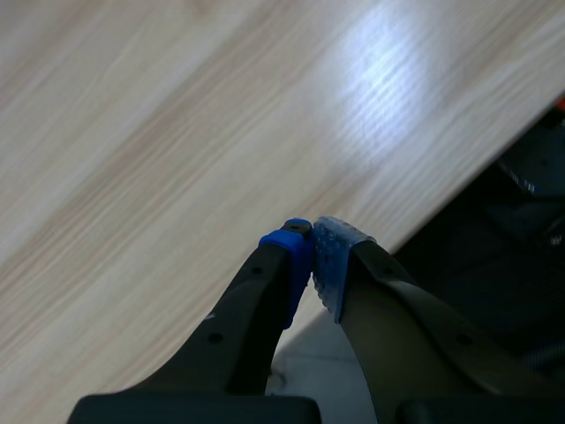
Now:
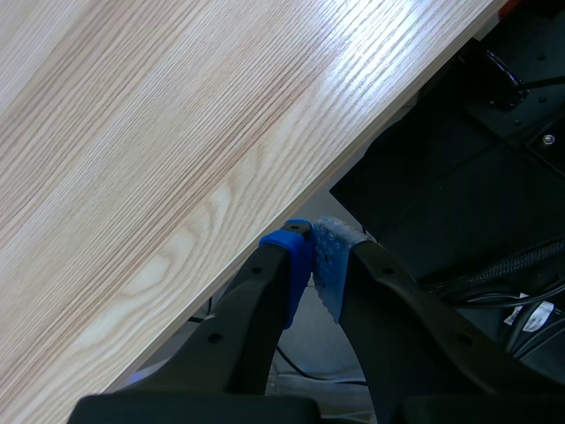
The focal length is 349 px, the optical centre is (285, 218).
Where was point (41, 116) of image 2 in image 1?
[99, 206]
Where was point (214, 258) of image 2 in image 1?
hidden
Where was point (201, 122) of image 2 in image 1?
[246, 227]
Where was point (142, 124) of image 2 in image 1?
[191, 223]
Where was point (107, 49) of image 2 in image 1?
[165, 154]
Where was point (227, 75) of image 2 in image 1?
[271, 188]
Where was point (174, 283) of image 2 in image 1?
hidden
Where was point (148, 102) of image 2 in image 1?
[198, 205]
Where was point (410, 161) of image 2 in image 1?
[427, 250]
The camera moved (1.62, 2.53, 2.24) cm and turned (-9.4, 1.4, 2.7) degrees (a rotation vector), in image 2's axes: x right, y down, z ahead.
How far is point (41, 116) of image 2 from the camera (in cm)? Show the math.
Match in image 1: (99, 206)
Lens distortion: small
Without the rotation = (99, 206) rotated by (9.4, -1.4, -2.7) degrees = (83, 157)
Shift in x = 83 - 41 = 42 px
Pixels from centre = 83 - 285 = -202 px
Depth = (focal length * move right - pixels from centre * move ahead) / shift = (349 * 1.62 - (-202) * 2.24) / 42 = (565.38 - (-452.48)) / 42 = 1017.86 / 42 = 24.2 cm
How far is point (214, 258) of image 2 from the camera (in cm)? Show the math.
Match in image 1: hidden, so can't triangulate
Depth ≈ 18.7 cm
